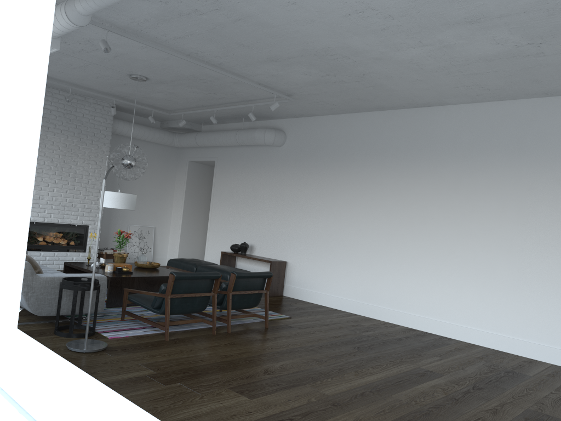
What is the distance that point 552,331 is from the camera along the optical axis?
19.0ft

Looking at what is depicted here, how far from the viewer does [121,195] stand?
5959 millimetres

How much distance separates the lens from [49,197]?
863 centimetres

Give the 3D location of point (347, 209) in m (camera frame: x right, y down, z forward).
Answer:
(1.10, -0.02, 7.93)

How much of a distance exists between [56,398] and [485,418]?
126 inches

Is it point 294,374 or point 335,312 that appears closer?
point 294,374

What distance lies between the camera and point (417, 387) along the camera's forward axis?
4309 millimetres

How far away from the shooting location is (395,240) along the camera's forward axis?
7292 mm

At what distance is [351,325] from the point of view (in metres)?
6.73

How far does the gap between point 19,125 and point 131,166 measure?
4.40 m

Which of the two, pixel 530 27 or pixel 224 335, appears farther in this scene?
pixel 224 335

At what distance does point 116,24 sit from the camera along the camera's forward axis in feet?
17.0

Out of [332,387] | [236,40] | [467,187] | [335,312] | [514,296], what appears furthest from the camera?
[335,312]

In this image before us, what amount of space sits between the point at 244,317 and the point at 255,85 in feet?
10.3

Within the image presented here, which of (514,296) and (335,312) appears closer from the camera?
(514,296)

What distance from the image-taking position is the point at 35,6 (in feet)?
8.73

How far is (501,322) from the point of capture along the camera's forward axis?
6184 millimetres

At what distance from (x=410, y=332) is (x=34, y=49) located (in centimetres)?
571

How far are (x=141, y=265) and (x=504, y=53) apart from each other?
5.46 meters

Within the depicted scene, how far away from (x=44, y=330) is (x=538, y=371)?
524 cm

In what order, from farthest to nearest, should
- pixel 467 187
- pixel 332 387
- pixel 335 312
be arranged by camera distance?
pixel 335 312, pixel 467 187, pixel 332 387

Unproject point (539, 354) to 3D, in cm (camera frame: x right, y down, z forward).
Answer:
(311, 173, 584)

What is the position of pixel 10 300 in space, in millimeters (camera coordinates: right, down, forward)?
(-1484, 496, 2672)
